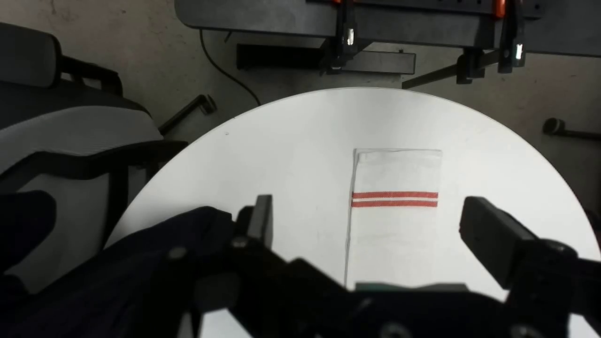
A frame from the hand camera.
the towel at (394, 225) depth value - 59 cm.
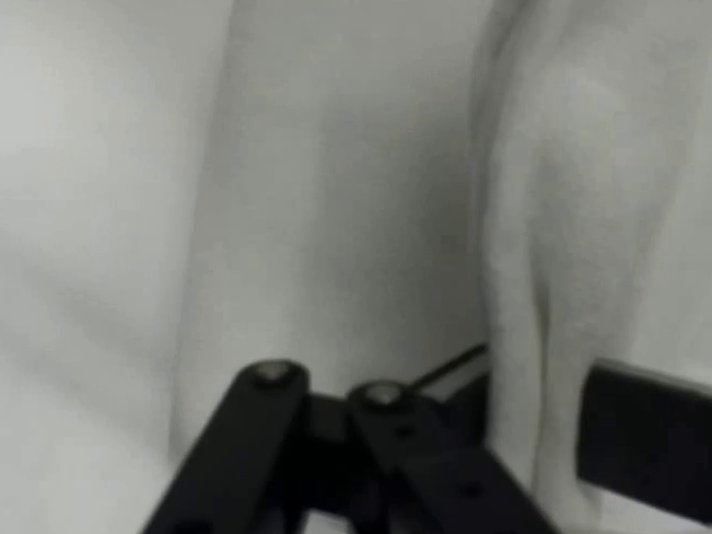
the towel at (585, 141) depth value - 14 cm.
